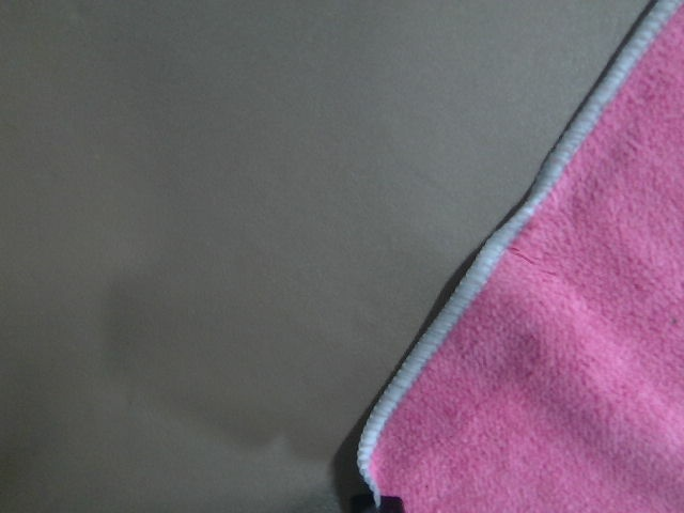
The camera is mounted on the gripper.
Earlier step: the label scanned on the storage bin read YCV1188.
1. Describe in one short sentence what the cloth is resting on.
The cloth is lying on a plain greyish surface.
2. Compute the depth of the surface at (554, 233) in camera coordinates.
16.1 centimetres
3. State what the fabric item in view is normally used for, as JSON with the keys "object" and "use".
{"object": "cloth", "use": "wiping or drying things"}
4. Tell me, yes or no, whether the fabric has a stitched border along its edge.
Yes, it does.
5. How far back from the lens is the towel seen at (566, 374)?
16.2 centimetres
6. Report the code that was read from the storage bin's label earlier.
YCV1188
